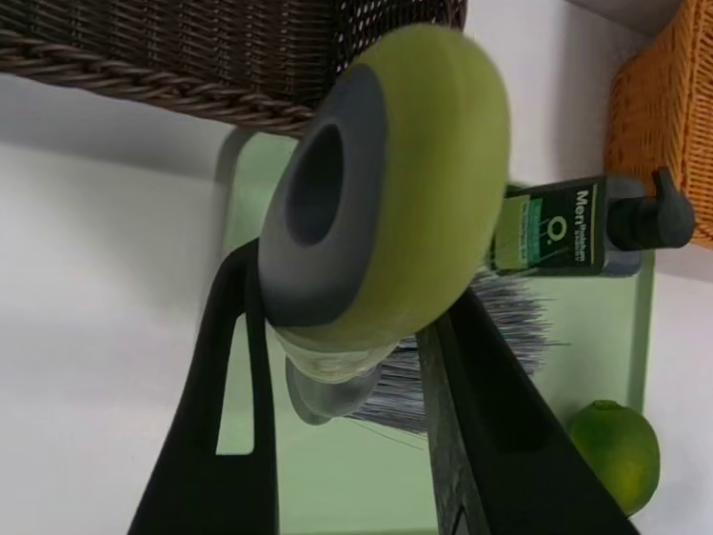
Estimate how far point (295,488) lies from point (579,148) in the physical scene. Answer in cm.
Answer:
Around 36 cm
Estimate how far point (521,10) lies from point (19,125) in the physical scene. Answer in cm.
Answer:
Around 39 cm
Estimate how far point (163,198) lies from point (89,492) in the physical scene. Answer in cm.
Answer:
Around 18 cm
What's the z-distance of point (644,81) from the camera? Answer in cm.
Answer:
Around 50 cm
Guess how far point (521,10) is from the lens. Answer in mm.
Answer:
Around 511 mm
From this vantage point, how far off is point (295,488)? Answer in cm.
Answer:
Around 39 cm
